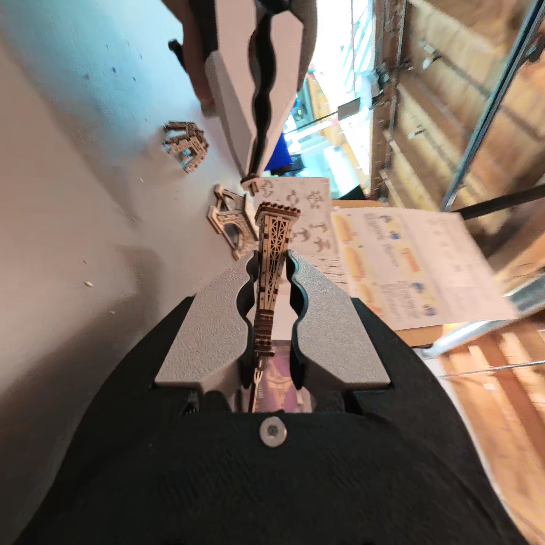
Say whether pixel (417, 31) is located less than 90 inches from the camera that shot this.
No

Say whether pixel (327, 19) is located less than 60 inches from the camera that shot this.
No

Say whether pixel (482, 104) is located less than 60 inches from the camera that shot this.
No

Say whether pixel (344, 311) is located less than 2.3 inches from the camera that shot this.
No

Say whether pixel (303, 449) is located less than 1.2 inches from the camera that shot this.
No

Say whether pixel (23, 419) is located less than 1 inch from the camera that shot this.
No

